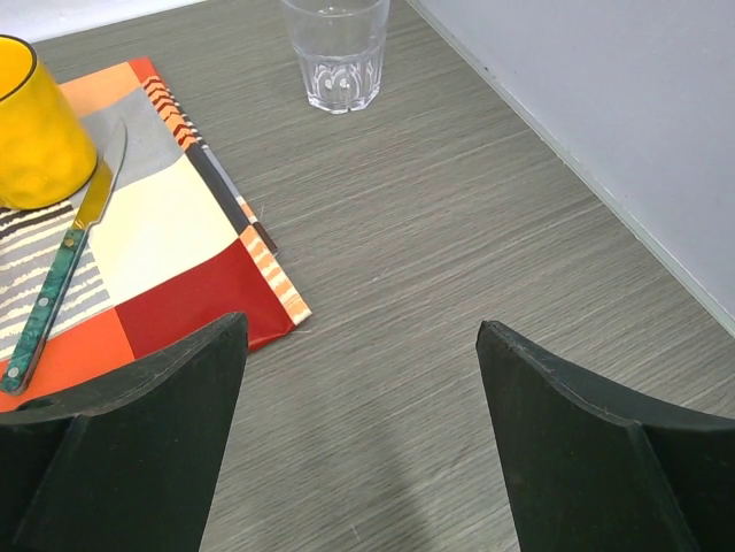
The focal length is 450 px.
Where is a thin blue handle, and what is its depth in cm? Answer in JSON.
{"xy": [24, 361], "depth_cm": 25.9}
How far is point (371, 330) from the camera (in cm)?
27.9
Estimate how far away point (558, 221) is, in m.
0.32
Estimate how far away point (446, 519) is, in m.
0.23
